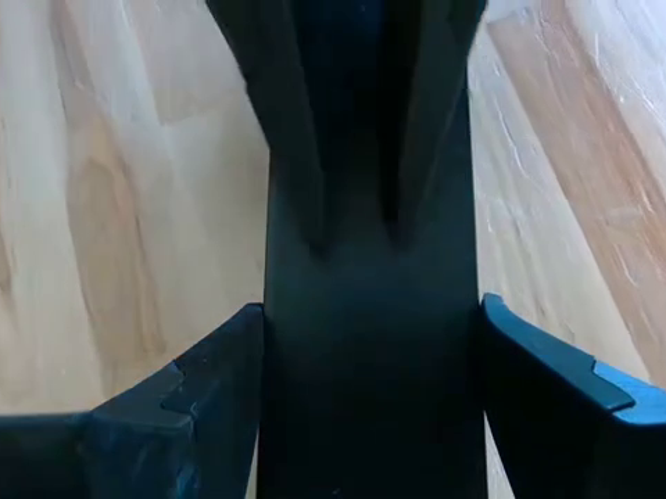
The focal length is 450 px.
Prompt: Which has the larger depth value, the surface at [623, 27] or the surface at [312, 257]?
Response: surface at [623, 27]

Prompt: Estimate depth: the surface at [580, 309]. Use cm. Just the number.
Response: 15

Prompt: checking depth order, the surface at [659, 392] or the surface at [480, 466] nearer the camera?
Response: surface at [659, 392]

